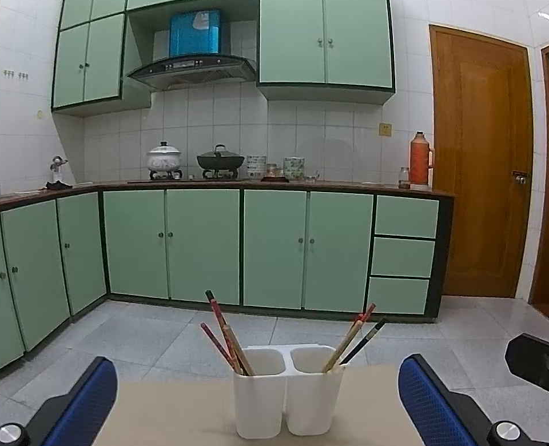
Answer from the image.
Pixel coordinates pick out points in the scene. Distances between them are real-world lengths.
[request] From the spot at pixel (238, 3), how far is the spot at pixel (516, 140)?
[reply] ~2.20 meters
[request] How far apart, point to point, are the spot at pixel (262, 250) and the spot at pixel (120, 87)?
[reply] ~1.41 meters
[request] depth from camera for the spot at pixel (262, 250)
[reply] ~1.98 meters
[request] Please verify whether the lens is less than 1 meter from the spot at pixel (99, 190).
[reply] No
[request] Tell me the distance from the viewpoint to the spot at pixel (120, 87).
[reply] ~2.03 meters
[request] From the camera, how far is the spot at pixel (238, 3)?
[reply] ~1.96 meters
